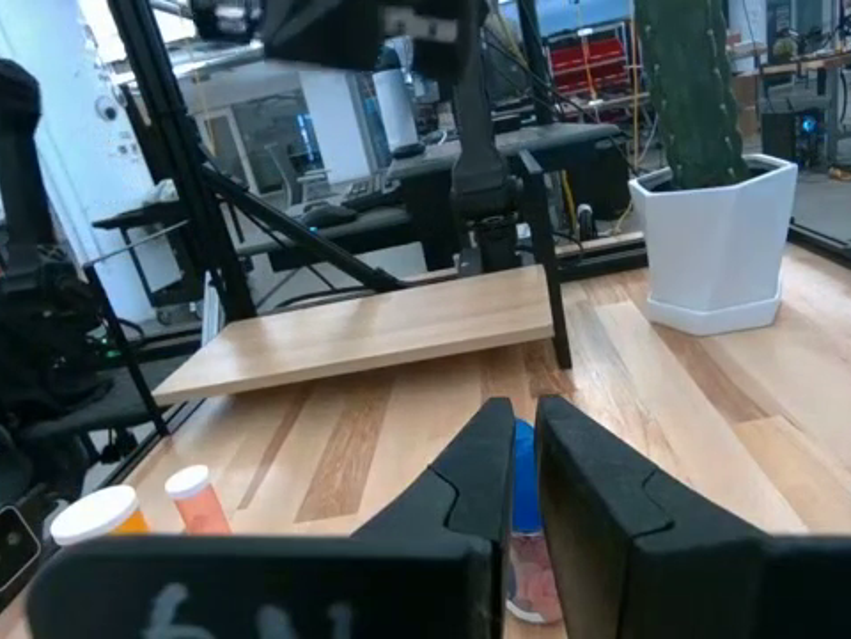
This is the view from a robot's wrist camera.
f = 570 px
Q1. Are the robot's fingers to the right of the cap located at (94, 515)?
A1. Yes.

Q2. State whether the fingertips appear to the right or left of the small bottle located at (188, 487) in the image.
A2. Right.

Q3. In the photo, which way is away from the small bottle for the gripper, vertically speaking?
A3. Up.

